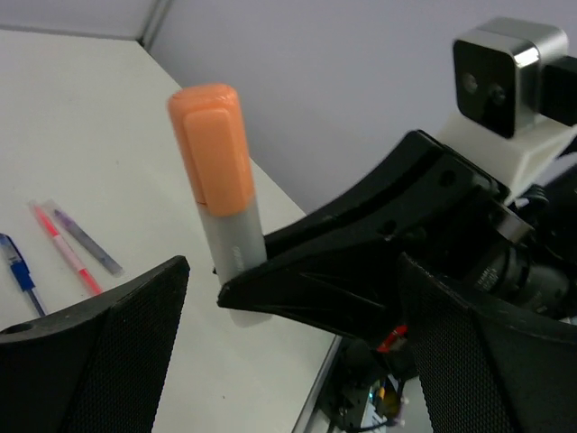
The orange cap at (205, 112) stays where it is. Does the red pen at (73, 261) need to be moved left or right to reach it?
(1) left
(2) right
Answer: (2) right
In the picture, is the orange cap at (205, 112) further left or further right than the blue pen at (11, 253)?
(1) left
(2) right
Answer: (2) right
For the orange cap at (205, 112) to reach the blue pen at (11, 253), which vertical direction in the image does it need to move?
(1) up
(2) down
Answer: (2) down
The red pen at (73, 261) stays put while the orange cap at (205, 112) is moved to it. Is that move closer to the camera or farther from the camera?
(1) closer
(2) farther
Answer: (2) farther
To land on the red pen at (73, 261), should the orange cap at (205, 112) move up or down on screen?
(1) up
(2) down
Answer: (2) down
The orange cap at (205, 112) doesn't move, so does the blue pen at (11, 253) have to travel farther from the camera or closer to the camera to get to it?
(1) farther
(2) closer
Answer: (2) closer
